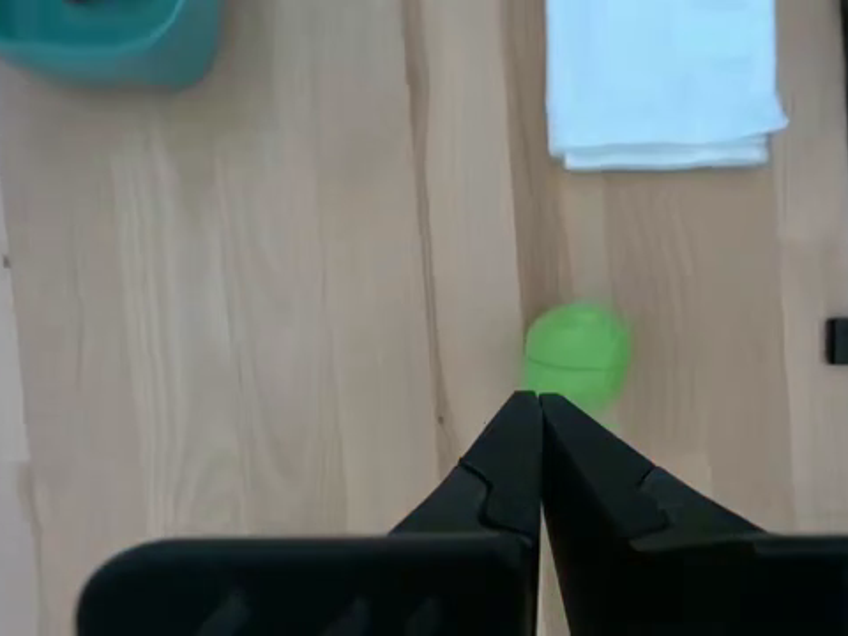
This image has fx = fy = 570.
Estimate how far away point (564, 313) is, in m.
0.259
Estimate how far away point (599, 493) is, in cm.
6.7
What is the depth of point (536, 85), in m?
0.280
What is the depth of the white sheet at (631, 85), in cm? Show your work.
Actual size ≈ 11.3 cm
Edges: (546, 85), (776, 85)
Size in the image = 776 − 546 = 230 px
Distance from the camera = focal length × actual size / size in the image = 570 × 11.3 / 230 = 28.0 cm
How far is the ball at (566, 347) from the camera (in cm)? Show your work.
Actual size ≈ 4.7 cm
Edges: (526, 332), (625, 371)
Size in the image = √((625 − 526)² + (371 − 332)²) = 106 px
Distance from the camera = focal length × actual size / size in the image = 570 × 4.7 / 106 = 25.3 cm
